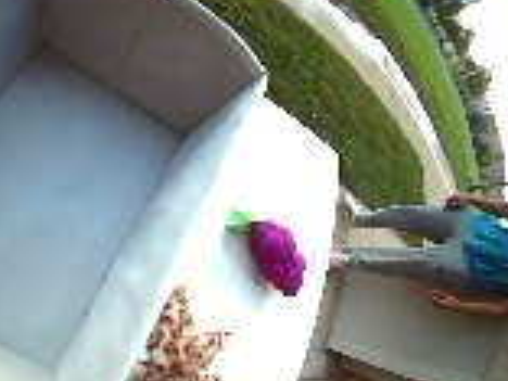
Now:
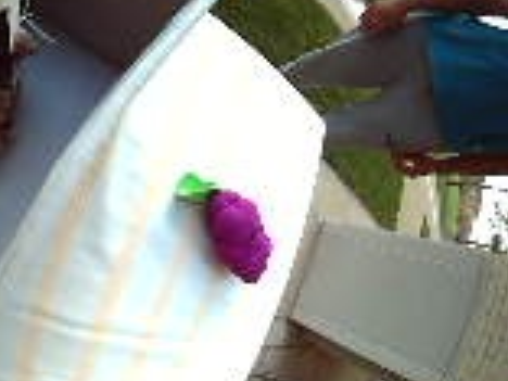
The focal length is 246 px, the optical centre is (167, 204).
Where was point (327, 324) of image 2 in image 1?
[361, 349]
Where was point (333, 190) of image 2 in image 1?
[356, 213]
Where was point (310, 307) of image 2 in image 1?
[345, 335]
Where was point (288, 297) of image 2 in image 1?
[322, 328]
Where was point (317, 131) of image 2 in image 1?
[331, 164]
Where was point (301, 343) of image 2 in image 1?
[339, 372]
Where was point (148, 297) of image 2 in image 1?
[209, 311]
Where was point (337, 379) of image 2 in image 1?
out of view
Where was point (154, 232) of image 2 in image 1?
[211, 257]
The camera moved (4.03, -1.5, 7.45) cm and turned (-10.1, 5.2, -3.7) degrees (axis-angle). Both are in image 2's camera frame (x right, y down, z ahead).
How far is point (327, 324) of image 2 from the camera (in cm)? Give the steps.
Same point in image 1: (361, 349)
Lens distortion: too large to triangulate
Estimated depth ≈ 134.5 cm
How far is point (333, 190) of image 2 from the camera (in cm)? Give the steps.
Same point in image 1: (356, 213)
Lens distortion: too large to triangulate
Estimated depth ≈ 169.6 cm
